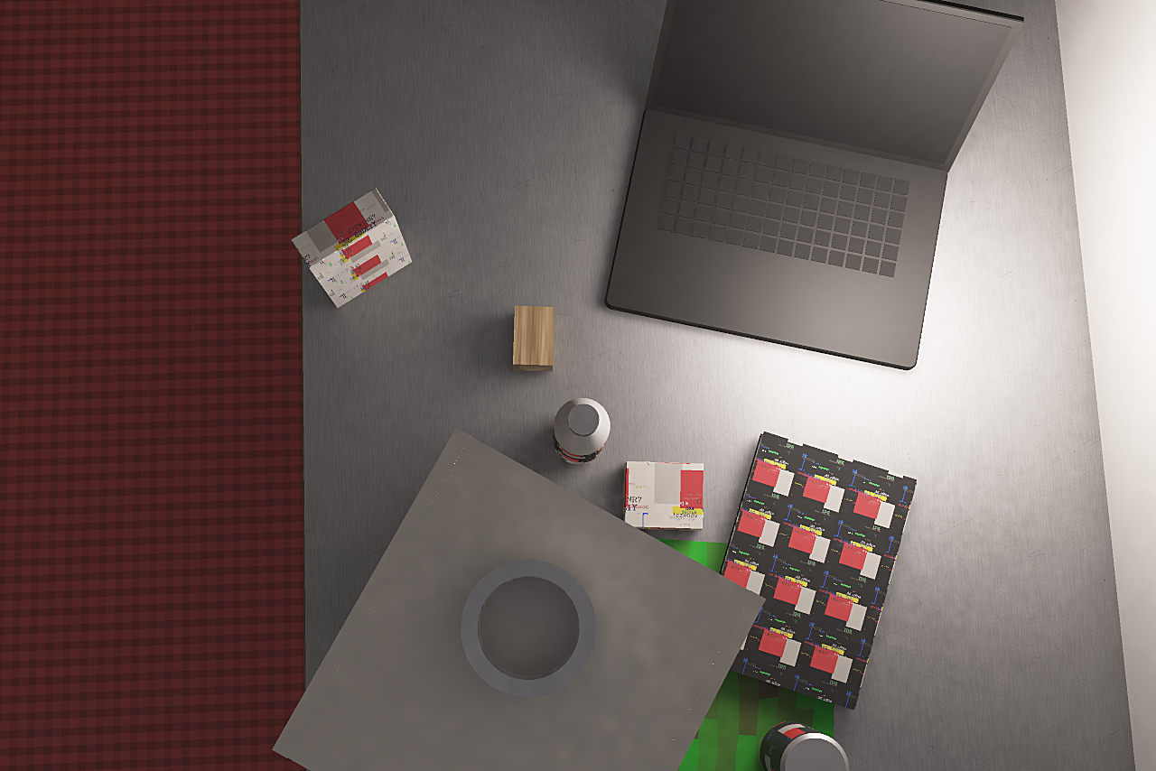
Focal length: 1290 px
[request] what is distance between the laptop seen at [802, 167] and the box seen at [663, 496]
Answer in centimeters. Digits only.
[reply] 40
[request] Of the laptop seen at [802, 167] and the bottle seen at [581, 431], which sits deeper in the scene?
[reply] laptop
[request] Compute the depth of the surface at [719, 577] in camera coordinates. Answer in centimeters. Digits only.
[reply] 102
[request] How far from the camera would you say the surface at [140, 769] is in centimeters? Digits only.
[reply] 202
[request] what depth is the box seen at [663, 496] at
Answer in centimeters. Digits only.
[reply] 135
